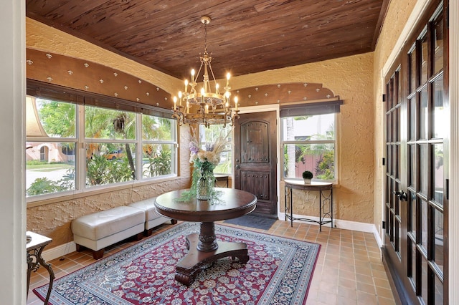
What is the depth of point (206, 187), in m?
2.484
